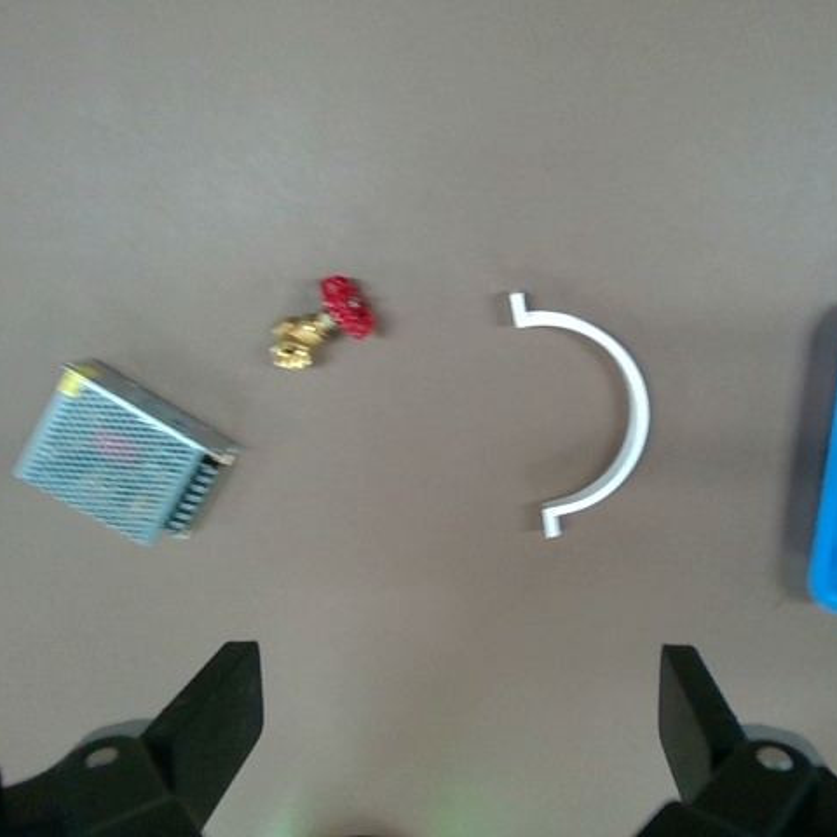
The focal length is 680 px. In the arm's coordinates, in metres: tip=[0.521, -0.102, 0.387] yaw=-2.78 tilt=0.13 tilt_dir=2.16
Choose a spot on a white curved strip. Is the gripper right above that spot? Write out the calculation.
White curved strip: pixel (614, 475)
Where the gripper would land: (474, 398)
Offset right in the image ≈ 0.110 m
Offset up in the image ≈ -0.061 m
Image right, in the arm's axes = (cos(yaw), sin(yaw)) = (cos(-2.78), sin(-2.78)) = (-0.935, -0.354)
Image up, in the arm's axes = (-sin(yaw), cos(yaw)) = (0.354, -0.935)
Move = offset right × image right + offset up × image up = 0.110 × (-0.935, -0.354) + (-0.061) × (0.354, -0.935) = (-0.124, 0.018) m
Target = tip + move = (0.521, -0.102) + (-0.124, 0.018) = (0.397, -0.084) m
Length of the move = √((-0.124)² + 0.018²) = 0.125 m
Lined up (within 0.02 m)? 0.125 ≥ 0.02, so no
